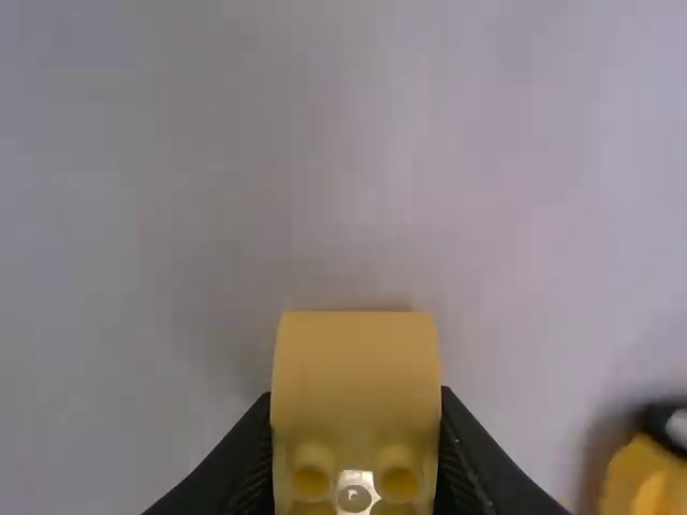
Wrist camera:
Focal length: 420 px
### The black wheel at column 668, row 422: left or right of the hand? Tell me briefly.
Right for the black wheel at column 668, row 422.

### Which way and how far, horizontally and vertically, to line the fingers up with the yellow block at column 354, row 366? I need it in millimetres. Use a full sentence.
Move 0 mm left and 21 mm up to align with the yellow block at column 354, row 366.

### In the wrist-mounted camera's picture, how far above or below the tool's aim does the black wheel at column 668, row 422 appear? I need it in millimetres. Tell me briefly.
Target offset 21 mm down.

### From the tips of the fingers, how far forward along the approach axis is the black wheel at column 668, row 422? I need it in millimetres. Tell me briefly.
16 mm.

